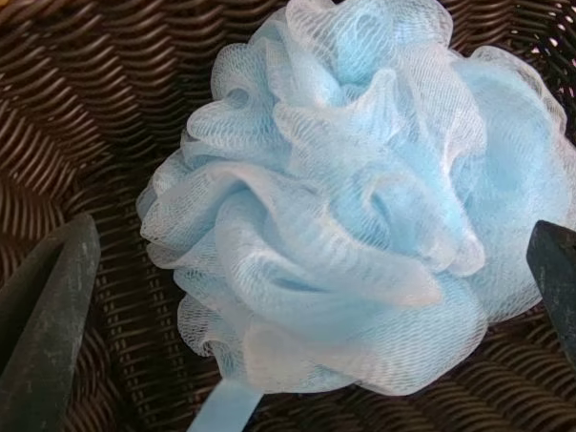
Question: From the viewpoint of this shot, is point x=72, y=143 under 7 inches away?
Answer: No

Question: What depth does the camera see point x=105, y=338 at?
Answer: 10.0 inches

Question: Depth-wise, point x=410, y=368 or point x=482, y=33: which comes first?
Answer: Point x=410, y=368

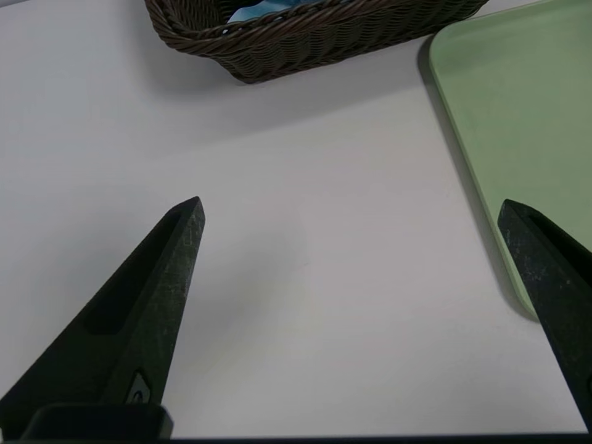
Question: From the viewpoint of this shot, is the table at pixel x=298, y=258 under 30 inches away?
Answer: Yes

Question: What depth does the camera see point x=414, y=174 at?
Answer: 12.7 inches

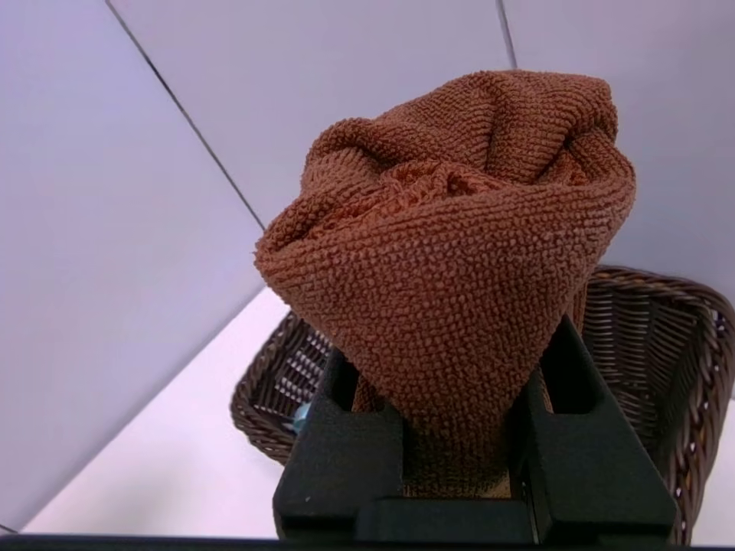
Question: From the viewpoint of this shot, is point x=292, y=336 under 8 inches away?
Answer: No

Question: What depth does the camera see point x=401, y=28 at?
Answer: 11.0 inches

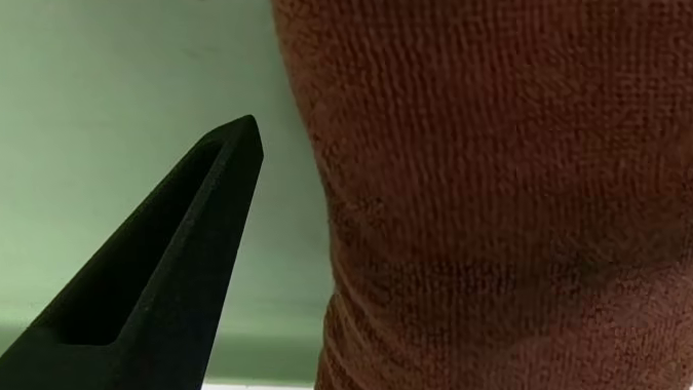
Question: From the viewpoint of this shot, is point x=499, y=277 under 2 inches away?
Answer: No

Question: What depth does the camera see the towel at pixel x=553, y=140 at?
Answer: 3.4 inches

